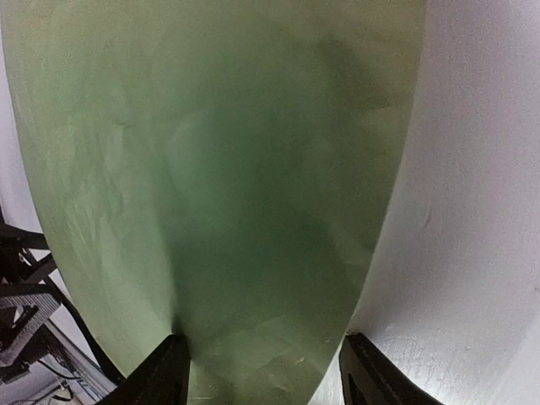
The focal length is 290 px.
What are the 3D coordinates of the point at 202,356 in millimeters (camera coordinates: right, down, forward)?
(-26, 64, 109)

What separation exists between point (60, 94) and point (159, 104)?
0.08 metres

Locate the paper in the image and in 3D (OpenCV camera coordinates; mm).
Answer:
(237,186), at (-8, -5, 85)

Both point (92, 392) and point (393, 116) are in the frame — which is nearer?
point (393, 116)

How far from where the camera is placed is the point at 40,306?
0.439 feet

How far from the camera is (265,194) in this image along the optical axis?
83 mm

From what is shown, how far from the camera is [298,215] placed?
81 mm

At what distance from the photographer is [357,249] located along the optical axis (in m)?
0.08

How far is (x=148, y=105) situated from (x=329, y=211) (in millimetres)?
70

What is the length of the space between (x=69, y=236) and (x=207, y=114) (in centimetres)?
12.0

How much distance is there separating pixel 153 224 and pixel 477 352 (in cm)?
12.6

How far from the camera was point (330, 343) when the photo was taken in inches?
3.57

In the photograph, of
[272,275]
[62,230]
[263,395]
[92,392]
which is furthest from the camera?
[92,392]

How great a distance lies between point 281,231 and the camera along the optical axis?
0.08m

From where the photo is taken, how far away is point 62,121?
12.1cm

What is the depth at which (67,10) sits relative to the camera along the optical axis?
4.15 inches

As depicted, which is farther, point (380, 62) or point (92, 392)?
point (92, 392)

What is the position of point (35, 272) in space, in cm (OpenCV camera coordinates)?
(-18.1, 5.6, 17.7)
